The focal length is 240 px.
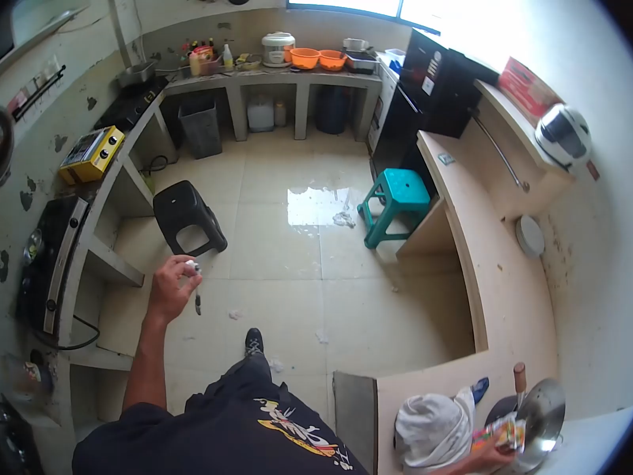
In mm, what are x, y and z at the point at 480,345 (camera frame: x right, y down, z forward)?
(662, 424, 741)

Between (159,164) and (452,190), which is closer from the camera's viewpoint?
(452,190)

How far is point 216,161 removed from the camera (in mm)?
1968

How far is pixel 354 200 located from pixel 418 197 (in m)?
0.63

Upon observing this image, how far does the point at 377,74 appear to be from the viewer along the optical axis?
172.7cm

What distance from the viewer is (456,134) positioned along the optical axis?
1.24m

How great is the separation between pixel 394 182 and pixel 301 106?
1.08m

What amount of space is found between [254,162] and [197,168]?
0.53 m

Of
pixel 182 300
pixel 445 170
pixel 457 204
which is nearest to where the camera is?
pixel 182 300

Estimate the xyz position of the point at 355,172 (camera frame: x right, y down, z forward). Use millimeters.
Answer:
(336, -559, 2028)

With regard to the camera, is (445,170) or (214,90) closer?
(445,170)

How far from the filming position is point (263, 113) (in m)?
2.07

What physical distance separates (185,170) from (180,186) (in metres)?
0.85

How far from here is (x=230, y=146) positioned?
201.6 cm

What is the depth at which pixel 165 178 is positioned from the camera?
176.6 cm

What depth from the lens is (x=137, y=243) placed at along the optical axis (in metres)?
1.44

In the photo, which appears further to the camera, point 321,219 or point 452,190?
point 321,219

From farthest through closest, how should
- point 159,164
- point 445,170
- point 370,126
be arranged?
point 370,126
point 159,164
point 445,170

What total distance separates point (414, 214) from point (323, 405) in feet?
4.36

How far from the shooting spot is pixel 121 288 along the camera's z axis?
1044mm

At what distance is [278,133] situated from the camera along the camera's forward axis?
227.7 cm

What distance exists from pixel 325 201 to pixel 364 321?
0.92 metres

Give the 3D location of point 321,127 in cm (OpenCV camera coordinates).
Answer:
(6.0, -106.5, 219.3)
